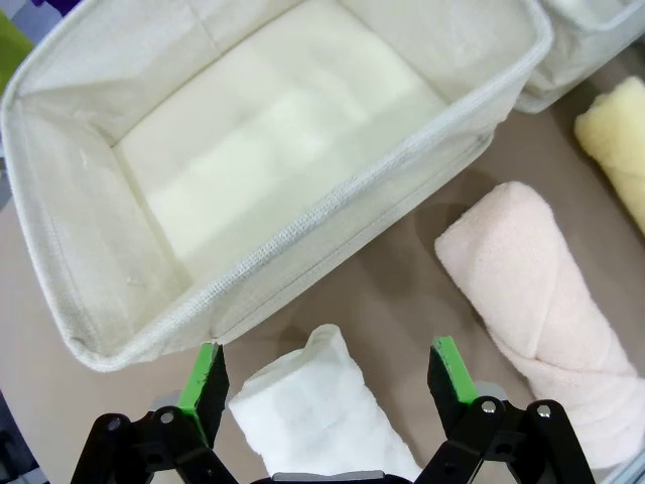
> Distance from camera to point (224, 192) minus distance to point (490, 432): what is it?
19.6cm
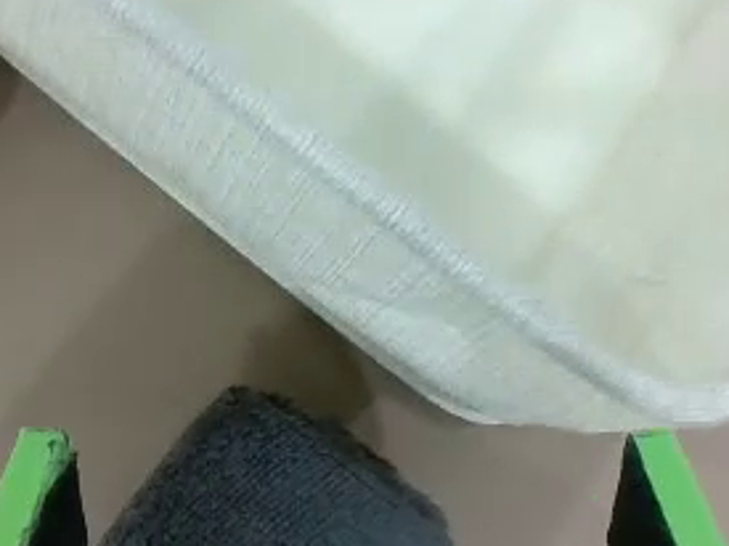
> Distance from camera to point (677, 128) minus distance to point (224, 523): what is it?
6.6cm
